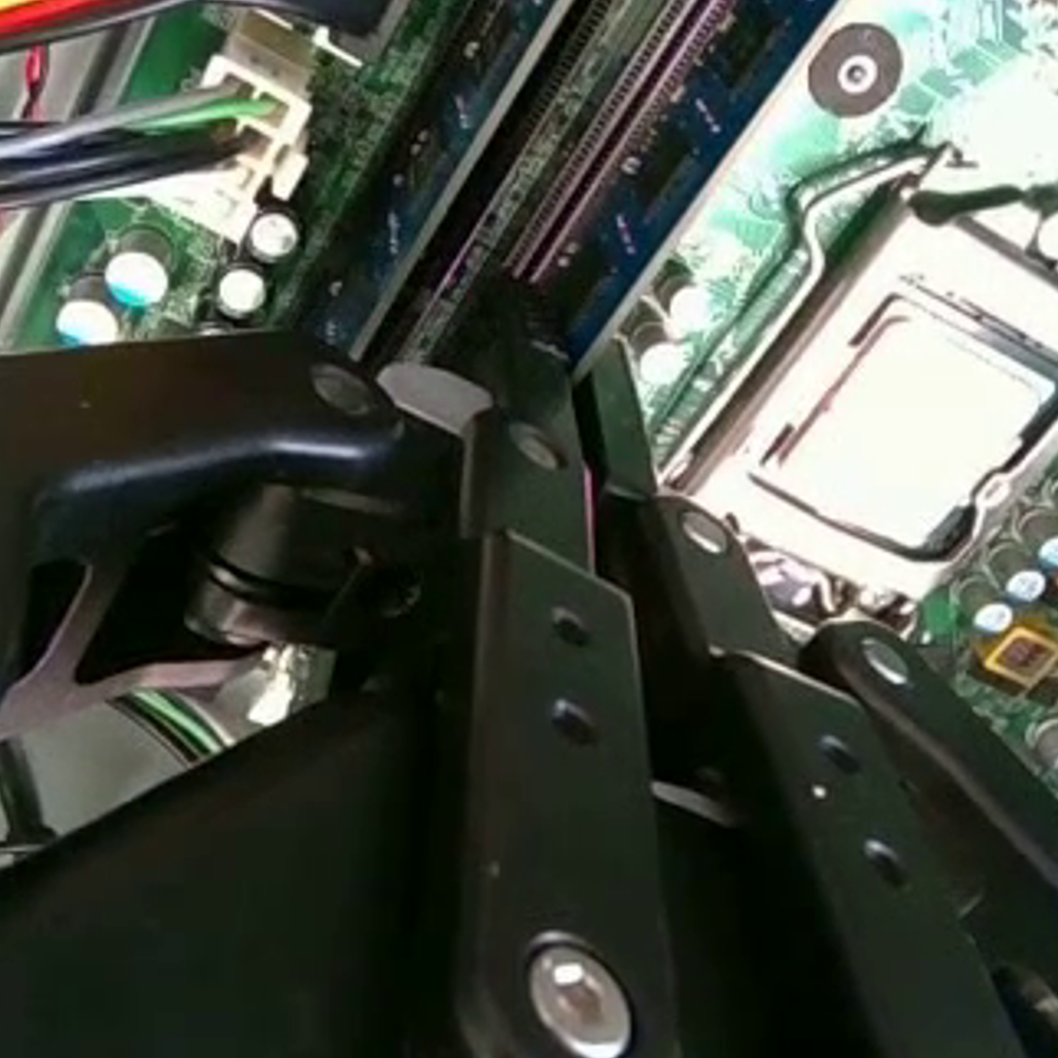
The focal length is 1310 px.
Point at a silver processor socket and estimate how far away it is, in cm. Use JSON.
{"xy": [947, 359], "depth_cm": 18.2}
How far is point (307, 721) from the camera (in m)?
0.088
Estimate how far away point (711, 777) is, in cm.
10.0
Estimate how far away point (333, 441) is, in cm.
11.1
